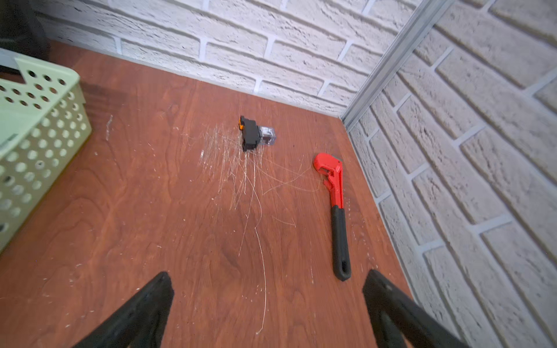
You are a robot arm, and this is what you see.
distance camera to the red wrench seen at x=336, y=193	36.5 cm
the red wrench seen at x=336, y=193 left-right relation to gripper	Right
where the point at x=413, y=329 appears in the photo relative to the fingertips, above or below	Below
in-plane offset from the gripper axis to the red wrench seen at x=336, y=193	11.7 cm right, then 10.8 cm down
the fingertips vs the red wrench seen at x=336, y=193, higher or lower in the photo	Lower
